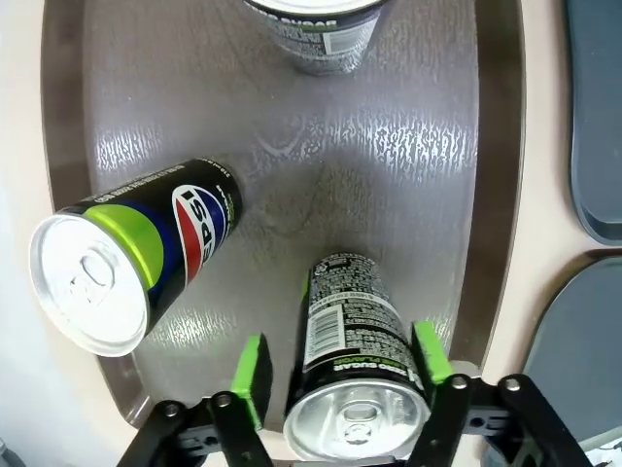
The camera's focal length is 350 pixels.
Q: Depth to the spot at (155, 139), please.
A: roughly 18.8 centimeters
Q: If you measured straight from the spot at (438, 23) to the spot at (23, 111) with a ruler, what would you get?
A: roughly 28.2 centimeters
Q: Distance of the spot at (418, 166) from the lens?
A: roughly 20.2 centimeters
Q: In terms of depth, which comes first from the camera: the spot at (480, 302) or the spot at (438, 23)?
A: the spot at (438, 23)
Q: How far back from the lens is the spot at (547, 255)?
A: roughly 22.6 centimeters
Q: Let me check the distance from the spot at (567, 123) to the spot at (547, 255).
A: roughly 10.1 centimeters
